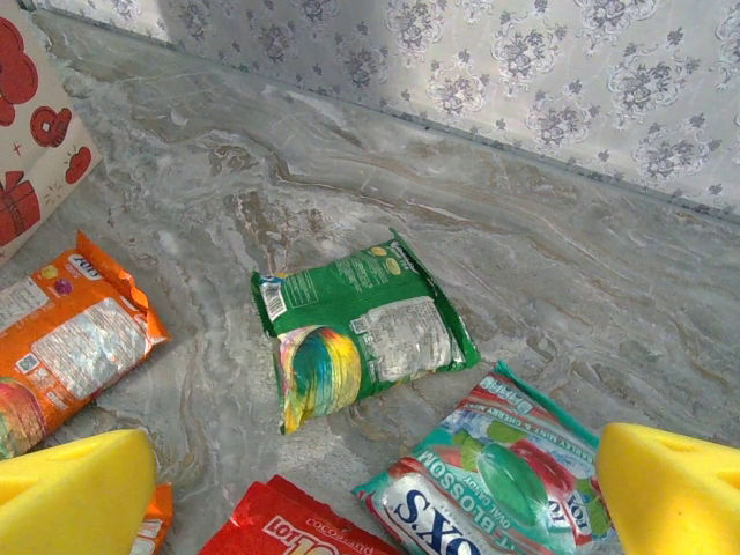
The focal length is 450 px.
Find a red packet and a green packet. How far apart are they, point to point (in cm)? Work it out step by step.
Red packet: pixel (279, 519), depth ≈ 26.0 cm
Green packet: pixel (365, 323), depth ≈ 33.1 cm
Gap in the image plane ≈ 11.8 cm
Depth gap = 33.1 - 26.0 = 7.1 cm
Total distance = sqrt(gap in the image plane^2 + depth gap^2) = sqrt(11.8^2 + 7.1^2) = 13.8 cm
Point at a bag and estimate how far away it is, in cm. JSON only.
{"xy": [47, 149], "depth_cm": 40.0}
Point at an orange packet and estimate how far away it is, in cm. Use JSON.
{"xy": [78, 324], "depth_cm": 33.3}
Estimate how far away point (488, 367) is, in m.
0.363
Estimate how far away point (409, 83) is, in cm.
51.7
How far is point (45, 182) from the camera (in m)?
0.409
